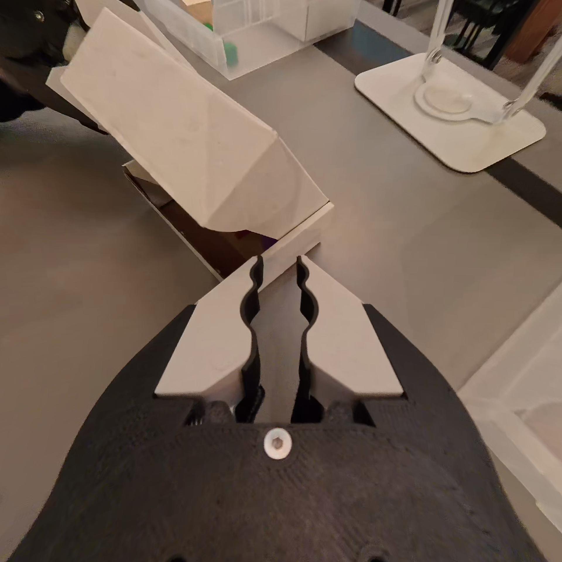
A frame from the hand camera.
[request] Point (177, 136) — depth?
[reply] 0.119 m
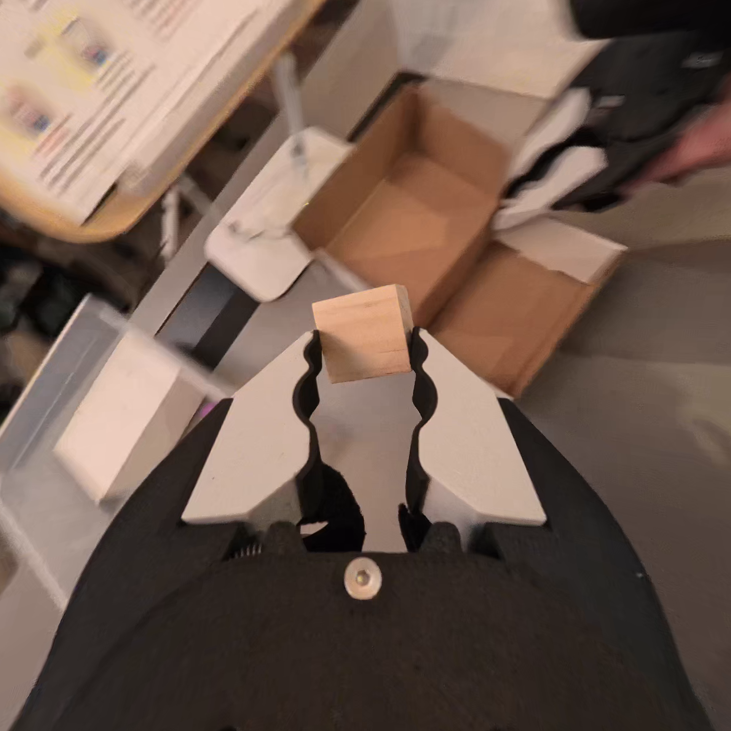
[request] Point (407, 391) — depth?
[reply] 0.317 m
